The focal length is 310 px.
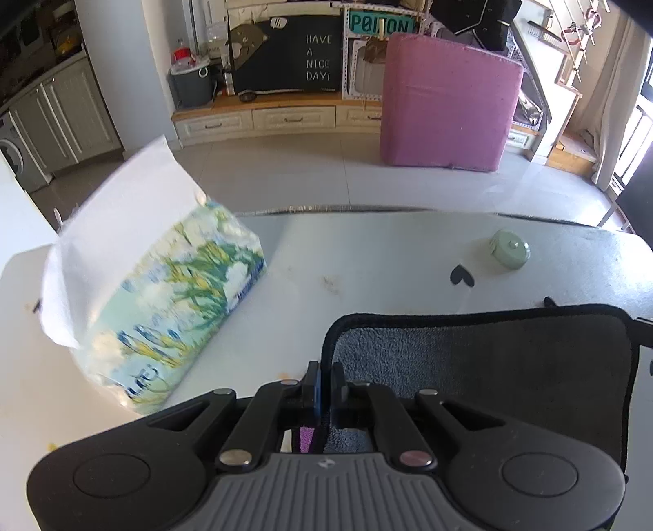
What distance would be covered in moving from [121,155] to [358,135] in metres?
1.651

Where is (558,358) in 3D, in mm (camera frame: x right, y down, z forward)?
(196, 51, 197)

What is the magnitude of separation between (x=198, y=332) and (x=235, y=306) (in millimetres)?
63

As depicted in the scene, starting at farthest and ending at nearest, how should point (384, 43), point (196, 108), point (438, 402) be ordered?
point (196, 108)
point (384, 43)
point (438, 402)

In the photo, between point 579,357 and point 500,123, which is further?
point 500,123

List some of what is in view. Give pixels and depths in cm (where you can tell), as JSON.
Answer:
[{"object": "soft tissue pack", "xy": [172, 311], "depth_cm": 19.5}, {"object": "white table", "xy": [367, 262], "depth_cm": 29.4}, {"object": "towel", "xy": [482, 368]}]

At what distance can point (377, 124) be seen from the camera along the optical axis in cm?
159.4

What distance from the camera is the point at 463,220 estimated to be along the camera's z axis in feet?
1.074

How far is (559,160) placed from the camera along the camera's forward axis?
1643mm

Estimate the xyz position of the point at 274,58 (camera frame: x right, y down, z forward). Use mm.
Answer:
(-276, -1309, 1271)

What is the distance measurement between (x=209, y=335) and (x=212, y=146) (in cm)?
180.3

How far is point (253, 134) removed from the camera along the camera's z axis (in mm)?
1621

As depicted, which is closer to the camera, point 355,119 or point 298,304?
point 298,304

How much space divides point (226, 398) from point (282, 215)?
266mm

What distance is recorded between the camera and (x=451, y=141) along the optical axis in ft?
4.571

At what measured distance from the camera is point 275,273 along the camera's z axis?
0.287 metres

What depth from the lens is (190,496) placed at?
4.5 centimetres

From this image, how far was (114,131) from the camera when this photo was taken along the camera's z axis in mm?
1432
